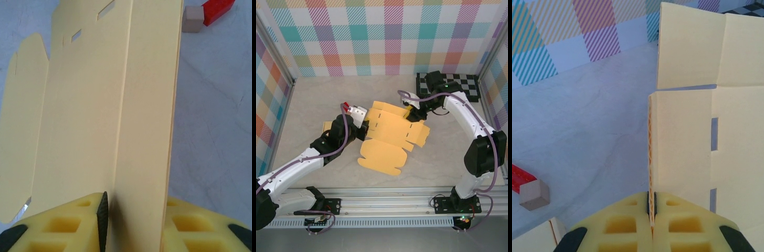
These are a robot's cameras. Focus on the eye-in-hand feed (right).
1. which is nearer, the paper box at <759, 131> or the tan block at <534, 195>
paper box
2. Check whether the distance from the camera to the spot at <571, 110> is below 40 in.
Yes
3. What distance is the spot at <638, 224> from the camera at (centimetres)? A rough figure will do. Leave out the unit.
7
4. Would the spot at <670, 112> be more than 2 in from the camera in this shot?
Yes
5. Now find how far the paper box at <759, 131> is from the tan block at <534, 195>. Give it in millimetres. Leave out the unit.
298
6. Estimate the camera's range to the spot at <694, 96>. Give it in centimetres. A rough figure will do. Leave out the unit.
11
